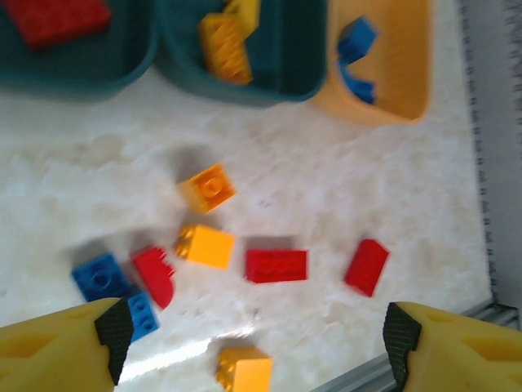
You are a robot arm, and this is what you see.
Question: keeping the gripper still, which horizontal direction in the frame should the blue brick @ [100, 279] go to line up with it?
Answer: Right

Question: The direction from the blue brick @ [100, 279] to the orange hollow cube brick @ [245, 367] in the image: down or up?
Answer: Down

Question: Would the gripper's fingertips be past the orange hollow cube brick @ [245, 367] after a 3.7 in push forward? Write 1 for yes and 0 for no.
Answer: 0

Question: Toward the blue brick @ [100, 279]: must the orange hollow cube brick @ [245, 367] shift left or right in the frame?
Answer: Left

